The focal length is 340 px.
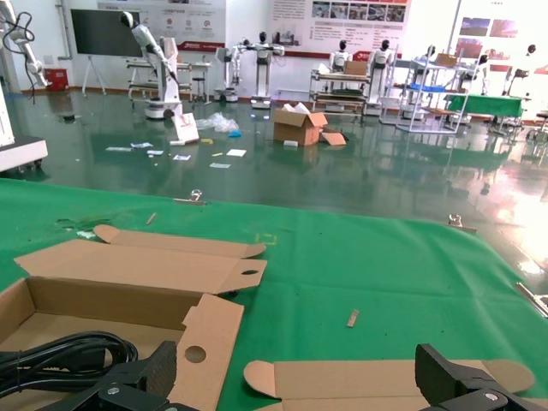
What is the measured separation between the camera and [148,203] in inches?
29.16

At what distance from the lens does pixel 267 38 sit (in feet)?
17.65

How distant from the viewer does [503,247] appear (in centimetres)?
215.5

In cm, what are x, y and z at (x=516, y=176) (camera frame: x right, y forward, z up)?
(251.2, 346.0, 32.3)

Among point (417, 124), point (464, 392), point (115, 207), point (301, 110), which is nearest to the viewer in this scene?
point (464, 392)

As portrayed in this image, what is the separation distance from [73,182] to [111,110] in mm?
2741

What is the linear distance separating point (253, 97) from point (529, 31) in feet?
13.82

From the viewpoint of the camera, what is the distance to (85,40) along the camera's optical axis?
549.1cm

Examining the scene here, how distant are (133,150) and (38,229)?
3.20m

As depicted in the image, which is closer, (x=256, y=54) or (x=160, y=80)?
(x=160, y=80)

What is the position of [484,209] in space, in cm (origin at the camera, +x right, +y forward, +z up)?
(167.9, 268.0, -1.3)

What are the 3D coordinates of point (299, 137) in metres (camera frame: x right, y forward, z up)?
(0.285, 4.087, 0.855)

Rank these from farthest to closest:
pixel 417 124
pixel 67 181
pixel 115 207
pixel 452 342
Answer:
pixel 417 124 → pixel 67 181 → pixel 115 207 → pixel 452 342

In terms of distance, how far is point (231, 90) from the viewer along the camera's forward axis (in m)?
5.70

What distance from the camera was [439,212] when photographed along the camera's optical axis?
101.32 inches

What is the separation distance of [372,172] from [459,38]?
3.29 meters

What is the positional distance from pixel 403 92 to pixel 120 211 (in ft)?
17.32

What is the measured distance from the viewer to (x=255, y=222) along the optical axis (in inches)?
27.10

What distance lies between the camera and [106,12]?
529.9cm

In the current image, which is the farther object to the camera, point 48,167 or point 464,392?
point 48,167

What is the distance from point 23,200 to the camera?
0.70 m

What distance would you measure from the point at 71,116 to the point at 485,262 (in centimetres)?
523.0

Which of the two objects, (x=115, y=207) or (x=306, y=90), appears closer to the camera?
(x=115, y=207)
